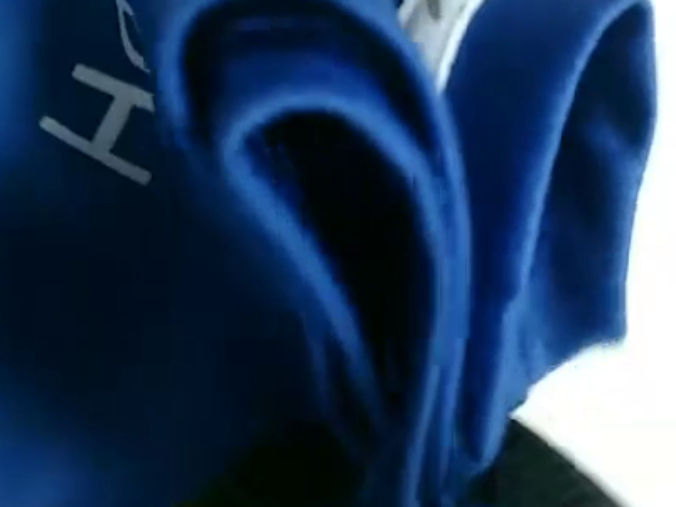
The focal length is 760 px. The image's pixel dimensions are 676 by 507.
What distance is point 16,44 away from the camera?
13.4 centimetres

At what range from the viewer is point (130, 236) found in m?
0.13

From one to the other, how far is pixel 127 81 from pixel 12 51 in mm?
18

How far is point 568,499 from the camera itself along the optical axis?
102 millimetres

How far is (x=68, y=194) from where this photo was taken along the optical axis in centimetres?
13.2

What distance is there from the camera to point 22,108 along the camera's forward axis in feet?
0.43

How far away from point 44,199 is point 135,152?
16 millimetres

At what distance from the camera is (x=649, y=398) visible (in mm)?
210

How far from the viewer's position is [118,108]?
133 millimetres

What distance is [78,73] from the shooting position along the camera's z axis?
0.438ft

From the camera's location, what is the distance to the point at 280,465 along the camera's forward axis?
0.372ft

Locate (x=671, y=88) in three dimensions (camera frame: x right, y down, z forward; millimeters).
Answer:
(98, -49, 220)

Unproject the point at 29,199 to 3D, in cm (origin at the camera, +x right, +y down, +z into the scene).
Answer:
(-4.9, -0.8, 13.2)

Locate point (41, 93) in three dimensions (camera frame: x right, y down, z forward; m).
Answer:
(-0.048, -0.026, 0.133)
